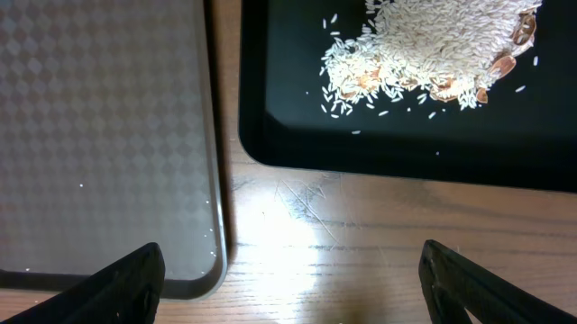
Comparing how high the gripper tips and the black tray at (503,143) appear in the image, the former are lower.
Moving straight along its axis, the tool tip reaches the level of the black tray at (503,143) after 5.3 in.
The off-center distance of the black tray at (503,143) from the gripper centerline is 6.4 in to the right.
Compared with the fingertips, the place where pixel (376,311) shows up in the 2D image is lower.
